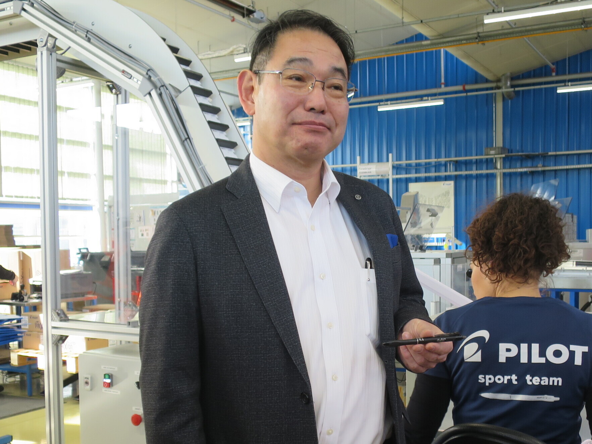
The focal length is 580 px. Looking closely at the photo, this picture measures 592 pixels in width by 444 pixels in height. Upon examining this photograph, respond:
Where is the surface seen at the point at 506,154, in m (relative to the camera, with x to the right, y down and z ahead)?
(4.49, -1.45, 12.07)

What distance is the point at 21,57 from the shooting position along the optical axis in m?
3.39

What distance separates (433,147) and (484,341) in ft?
40.4

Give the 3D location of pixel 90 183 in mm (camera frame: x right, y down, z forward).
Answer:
(-1078, -203, 3184)

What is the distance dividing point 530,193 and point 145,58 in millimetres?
2028

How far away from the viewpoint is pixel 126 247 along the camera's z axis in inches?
129

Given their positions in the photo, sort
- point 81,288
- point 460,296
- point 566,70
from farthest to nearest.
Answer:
1. point 566,70
2. point 81,288
3. point 460,296

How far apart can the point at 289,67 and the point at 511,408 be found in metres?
0.99

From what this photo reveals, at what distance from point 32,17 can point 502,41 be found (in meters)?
9.07

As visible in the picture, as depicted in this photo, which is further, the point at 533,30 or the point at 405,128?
the point at 405,128

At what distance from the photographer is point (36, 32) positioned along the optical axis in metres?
3.08

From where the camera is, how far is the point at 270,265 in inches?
39.8

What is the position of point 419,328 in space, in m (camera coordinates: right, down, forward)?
(0.24, 0.21, 1.12)

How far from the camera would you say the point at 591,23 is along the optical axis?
29.3 feet

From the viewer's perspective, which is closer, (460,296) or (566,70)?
(460,296)

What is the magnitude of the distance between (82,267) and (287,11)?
246cm

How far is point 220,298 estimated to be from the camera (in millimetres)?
996

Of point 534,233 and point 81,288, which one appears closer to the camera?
point 534,233

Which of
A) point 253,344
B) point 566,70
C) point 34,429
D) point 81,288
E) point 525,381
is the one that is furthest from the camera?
point 566,70

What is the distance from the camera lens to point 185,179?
2.78 m

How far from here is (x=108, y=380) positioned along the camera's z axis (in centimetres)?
262

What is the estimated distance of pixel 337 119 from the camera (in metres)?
1.12

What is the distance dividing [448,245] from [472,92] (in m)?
6.15
